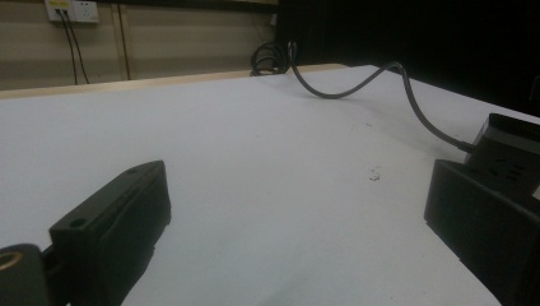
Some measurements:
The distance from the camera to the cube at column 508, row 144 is 25 cm.
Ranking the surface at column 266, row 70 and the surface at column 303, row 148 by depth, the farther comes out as the surface at column 266, row 70.
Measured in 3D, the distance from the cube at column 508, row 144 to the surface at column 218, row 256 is 27 cm.
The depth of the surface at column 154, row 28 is 136 cm.
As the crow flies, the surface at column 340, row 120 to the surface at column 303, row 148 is 10 cm.
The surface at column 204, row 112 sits 35 cm from the camera.
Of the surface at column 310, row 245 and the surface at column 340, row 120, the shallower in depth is the surface at column 310, row 245.
